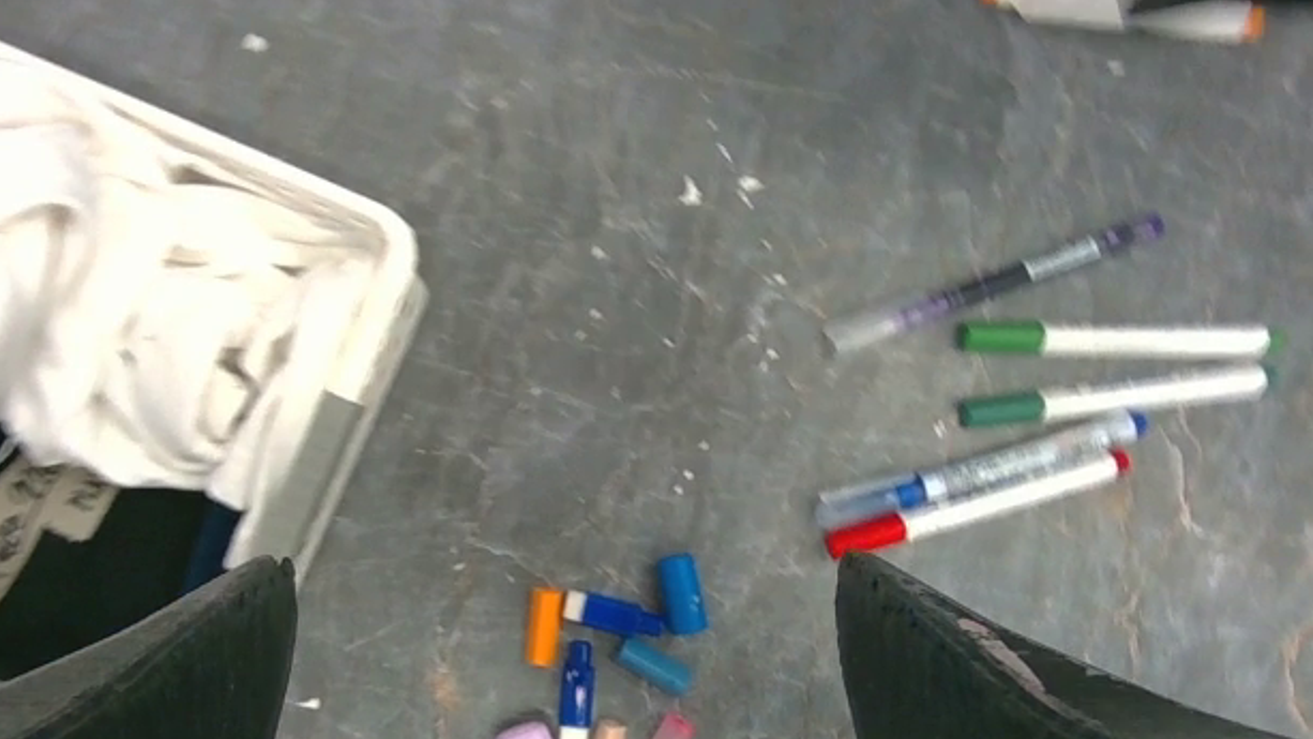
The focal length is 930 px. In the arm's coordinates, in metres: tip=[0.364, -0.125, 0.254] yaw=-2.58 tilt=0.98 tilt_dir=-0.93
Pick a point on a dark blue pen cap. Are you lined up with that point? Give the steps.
Dark blue pen cap: pixel (682, 598)
Where the gripper would land if it went straight down: (635, 552)
Offset right in the picture ~ 0.019 m
Offset up in the picture ~ -0.019 m
Picture right, in the arm's axes = (cos(yaw), sin(yaw)) = (cos(-2.58), sin(-2.58)) = (-0.846, -0.533)
Picture up, in the arm's axes = (-sin(yaw), cos(yaw)) = (0.533, -0.846)
Move = offset right * picture right + offset up * picture up = 0.019 * (-0.846, -0.533) + (-0.019) * (0.533, -0.846) = (-0.026, 0.006) m
Target = tip + move = (0.364, -0.125) + (-0.026, 0.006) = (0.338, -0.119) m
Length of the move = sqrt((-0.026)**2 + 0.006**2) = 0.027 m
Lined up (within 0.02 m)? 0.027 >= 0.02, so no
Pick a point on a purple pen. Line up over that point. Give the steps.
Purple pen: pixel (870, 326)
Where the gripper would land if it went straight down: (635, 552)
Offset right in the picture ~ 0.098 m
Offset up in the picture ~ 0.092 m
Picture right, in the arm's axes = (cos(yaw), sin(yaw)) = (cos(-2.58), sin(-2.58)) = (-0.846, -0.533)
Picture up, in the arm's axes = (-sin(yaw), cos(yaw)) = (0.533, -0.846)
Move = offset right * picture right + offset up * picture up = 0.098 * (-0.846, -0.533) + 0.092 * (0.533, -0.846) = (-0.034, -0.130) m
Target = tip + move = (0.364, -0.125) + (-0.034, -0.130) = (0.330, -0.255) m
Length of the move = sqrt((-0.034)**2 + (-0.130)**2) = 0.134 m
Lined up before moving (within 0.02 m)? 0.134 >= 0.02, so no
